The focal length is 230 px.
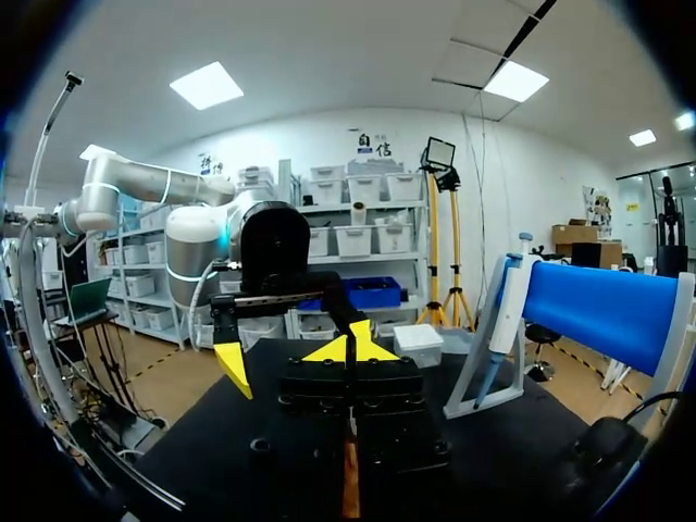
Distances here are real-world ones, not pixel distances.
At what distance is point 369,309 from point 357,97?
215.2 centimetres

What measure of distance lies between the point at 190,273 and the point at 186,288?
0.029 metres

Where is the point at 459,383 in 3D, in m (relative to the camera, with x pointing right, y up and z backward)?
(0.171, -0.206, -0.297)

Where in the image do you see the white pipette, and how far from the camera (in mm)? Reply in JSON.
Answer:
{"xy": [502, 315], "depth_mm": 215}

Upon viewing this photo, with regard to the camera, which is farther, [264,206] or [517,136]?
[517,136]

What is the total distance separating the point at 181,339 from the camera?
1.877 meters

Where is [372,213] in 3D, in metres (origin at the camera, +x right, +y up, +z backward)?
(0.178, 0.369, -2.041)

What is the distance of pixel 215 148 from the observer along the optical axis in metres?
2.326

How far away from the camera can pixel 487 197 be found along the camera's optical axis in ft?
7.582

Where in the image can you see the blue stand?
(610,303)

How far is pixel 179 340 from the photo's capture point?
1.860 metres

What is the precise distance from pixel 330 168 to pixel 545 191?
2910 millimetres

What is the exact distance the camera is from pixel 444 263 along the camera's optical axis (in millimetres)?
2300

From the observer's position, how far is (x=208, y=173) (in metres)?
2.339

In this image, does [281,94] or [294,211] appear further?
[281,94]

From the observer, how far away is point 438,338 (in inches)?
19.21

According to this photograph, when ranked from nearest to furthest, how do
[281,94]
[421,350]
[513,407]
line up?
1. [513,407]
2. [421,350]
3. [281,94]

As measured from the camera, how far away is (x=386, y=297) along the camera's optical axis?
5.747 ft

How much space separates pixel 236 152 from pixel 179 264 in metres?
2.656
